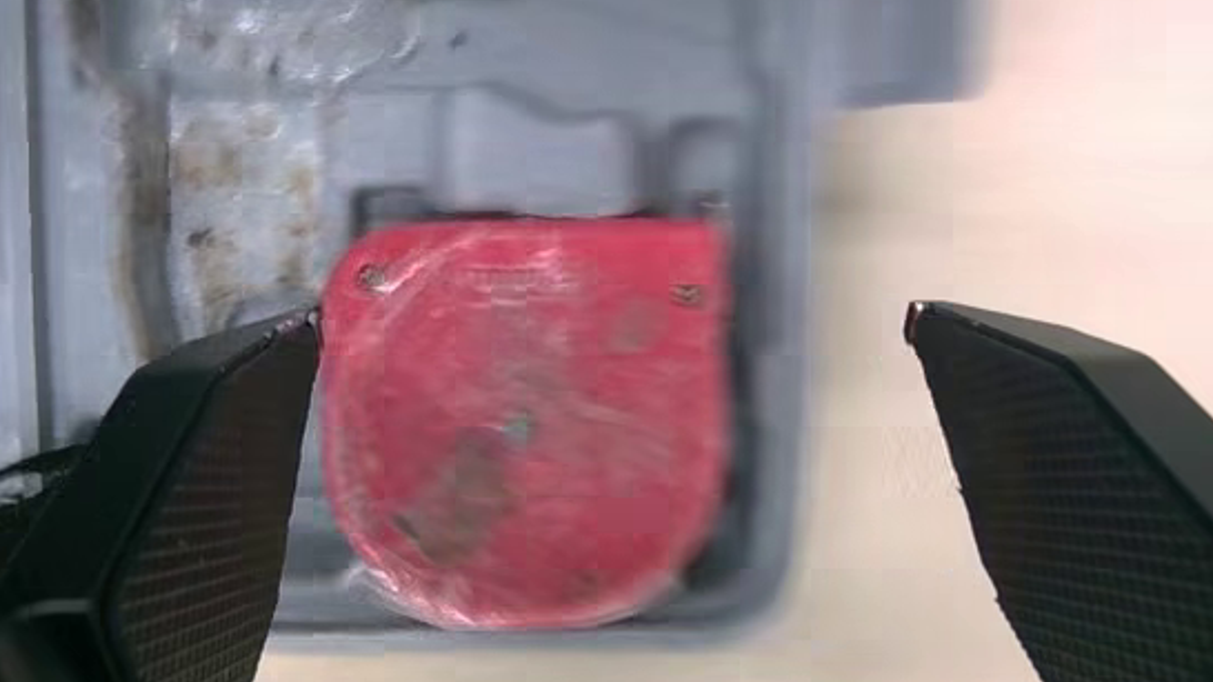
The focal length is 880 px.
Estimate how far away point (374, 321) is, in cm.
12.9
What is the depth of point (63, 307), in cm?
14.0
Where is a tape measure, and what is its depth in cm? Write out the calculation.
Location: (527, 452)
Opposite edges: (522, 218), (528, 626)
Apparent size = √((528 - 522)² + (626 - 218)²) = 408 px
True size ≈ 6.1 cm
Depth = focal length · true size / apparent size = 880 · 6.1 / 408 = 13.2 cm
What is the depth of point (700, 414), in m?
0.128
